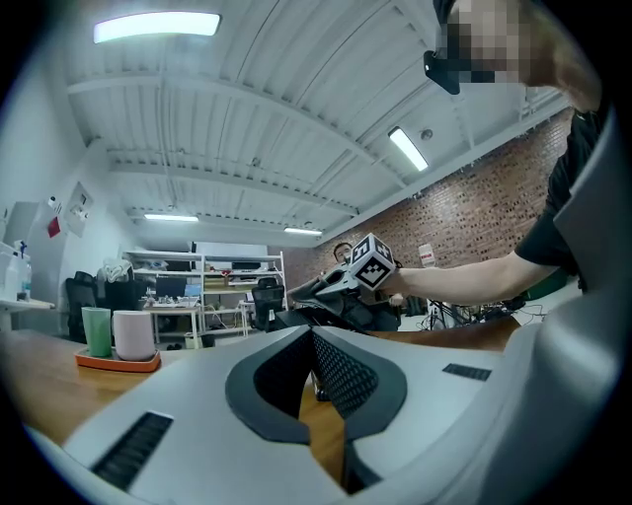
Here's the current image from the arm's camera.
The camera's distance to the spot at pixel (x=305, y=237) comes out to 4.98 meters.
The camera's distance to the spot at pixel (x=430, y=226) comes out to 2.51 meters.
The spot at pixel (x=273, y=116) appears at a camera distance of 1.38 meters.
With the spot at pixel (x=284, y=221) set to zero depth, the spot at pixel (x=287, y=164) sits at -1.88 meters.
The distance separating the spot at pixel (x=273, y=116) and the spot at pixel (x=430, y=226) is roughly 3.20 meters.
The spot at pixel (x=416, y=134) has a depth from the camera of 1.71 meters.
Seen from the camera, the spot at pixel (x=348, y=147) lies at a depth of 1.81 meters.
